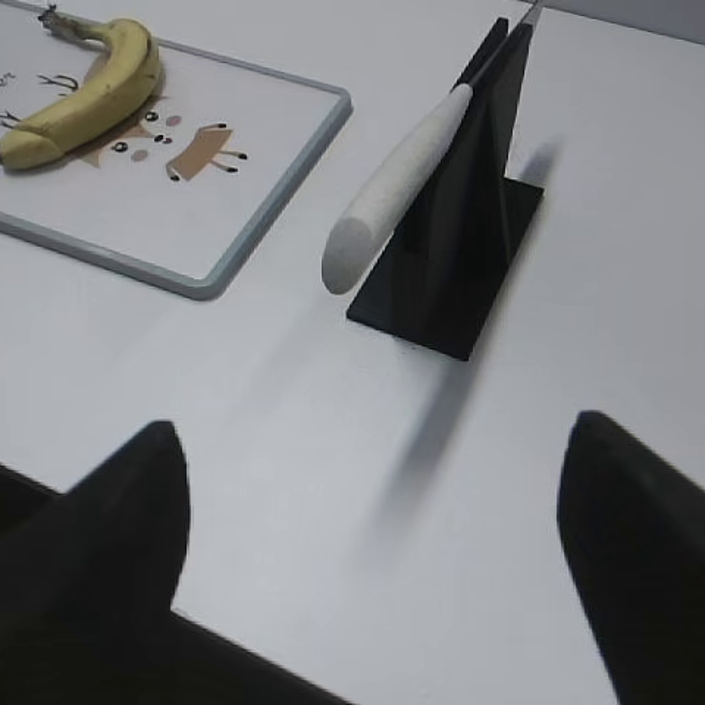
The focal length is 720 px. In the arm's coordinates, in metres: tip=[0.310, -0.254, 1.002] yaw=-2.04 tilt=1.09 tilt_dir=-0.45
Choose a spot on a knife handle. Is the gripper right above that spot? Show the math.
Knife handle: at (389, 182)
Spot straight below the gripper: below the picture
Offset right in the picture ≈ 0.004 m
Offset up in the picture ≈ 0.170 m
Picture right, in the arm's axes = (cos(yaw), sin(yaw)) = (cos(-2.04), sin(-2.04)) = (-0.452, -0.892)
Picture up, in the arm's axes = (-sin(yaw), cos(yaw)) = (0.892, -0.452)
Move = offset right × picture right + offset up × picture up = 0.004 × (-0.452, -0.892) + 0.170 × (0.892, -0.452) = (0.150, -0.080) m
Target = tip + move = (0.310, -0.254) + (0.150, -0.080) = (0.460, -0.334) m
Length of the move = √(0.150² + (-0.080)²) = 0.170 m
Lined up (within 0.02 m)? 0.170 ≥ 0.02, so no
